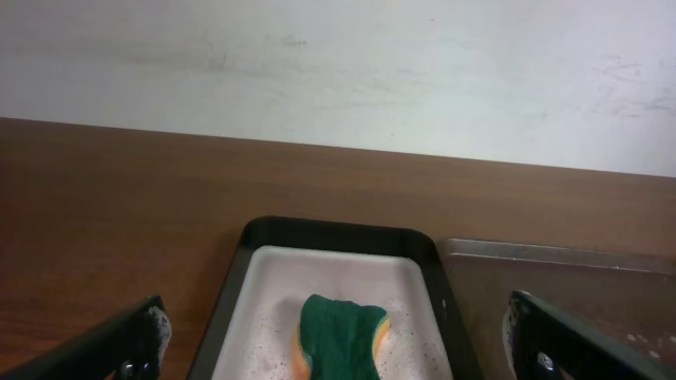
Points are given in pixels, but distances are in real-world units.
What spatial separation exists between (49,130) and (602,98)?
37.08 inches

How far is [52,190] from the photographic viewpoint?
413 mm

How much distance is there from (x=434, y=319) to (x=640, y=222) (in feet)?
1.42

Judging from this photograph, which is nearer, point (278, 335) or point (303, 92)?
point (278, 335)

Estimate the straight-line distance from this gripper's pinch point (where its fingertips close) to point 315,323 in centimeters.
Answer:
17.1

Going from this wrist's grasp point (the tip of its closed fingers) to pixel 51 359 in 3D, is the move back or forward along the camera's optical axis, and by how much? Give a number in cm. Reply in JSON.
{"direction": "back", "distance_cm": 3.4}

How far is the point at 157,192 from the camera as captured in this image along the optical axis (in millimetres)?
434

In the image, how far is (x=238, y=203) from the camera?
43.3 centimetres

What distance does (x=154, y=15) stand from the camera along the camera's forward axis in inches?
20.61

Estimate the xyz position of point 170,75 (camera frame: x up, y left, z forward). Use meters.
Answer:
(0.193, 0.282, 0.569)

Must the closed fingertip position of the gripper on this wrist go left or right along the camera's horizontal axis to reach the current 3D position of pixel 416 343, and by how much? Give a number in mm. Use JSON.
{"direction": "right", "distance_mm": 64}

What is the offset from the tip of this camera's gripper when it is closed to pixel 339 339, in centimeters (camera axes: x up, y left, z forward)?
(-7.3, -0.1, 14.9)

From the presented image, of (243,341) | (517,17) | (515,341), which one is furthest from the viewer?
(517,17)

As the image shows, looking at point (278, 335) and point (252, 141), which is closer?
point (278, 335)

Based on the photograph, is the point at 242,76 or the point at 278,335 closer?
the point at 278,335

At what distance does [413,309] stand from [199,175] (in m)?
0.34

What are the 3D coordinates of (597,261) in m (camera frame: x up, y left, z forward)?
(-0.085, -0.310, 0.408)

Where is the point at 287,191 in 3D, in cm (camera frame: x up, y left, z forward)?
(-0.1, 7.1, 47.2)

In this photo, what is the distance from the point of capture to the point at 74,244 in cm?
33.9

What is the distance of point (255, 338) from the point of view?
26.6 centimetres

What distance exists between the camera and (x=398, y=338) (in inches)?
11.04

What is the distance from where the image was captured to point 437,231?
1.413 feet

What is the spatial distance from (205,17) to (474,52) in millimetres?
434

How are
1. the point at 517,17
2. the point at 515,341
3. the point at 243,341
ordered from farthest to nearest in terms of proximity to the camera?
1. the point at 517,17
2. the point at 243,341
3. the point at 515,341

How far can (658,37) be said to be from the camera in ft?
1.82

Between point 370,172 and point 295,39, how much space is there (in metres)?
0.24

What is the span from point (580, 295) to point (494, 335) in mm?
132
